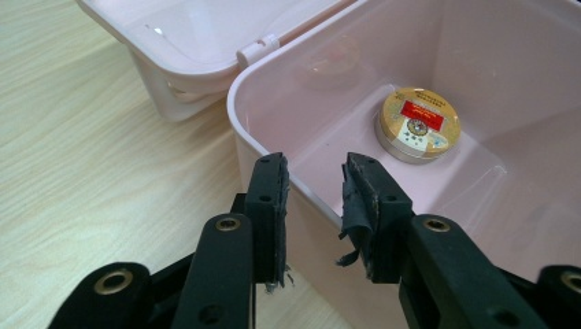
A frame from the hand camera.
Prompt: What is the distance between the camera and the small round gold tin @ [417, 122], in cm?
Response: Approximately 25.6cm

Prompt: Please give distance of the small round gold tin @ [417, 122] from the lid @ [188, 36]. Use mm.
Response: Approximately 192mm

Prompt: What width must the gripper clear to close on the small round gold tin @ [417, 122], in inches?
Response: Approximately 2.7in

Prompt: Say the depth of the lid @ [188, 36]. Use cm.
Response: Approximately 18.2cm

